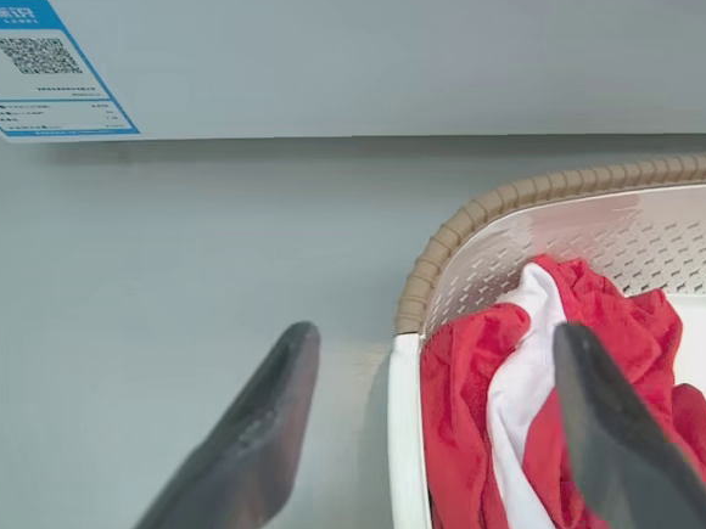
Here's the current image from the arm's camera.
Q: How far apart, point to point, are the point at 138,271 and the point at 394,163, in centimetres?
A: 16.6 cm.
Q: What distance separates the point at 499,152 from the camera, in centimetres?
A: 38.5 cm.
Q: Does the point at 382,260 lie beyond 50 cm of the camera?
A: No.
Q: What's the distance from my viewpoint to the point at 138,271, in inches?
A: 14.1 in.
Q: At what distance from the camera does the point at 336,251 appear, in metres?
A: 0.363 m.
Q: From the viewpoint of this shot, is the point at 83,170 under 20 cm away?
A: No.
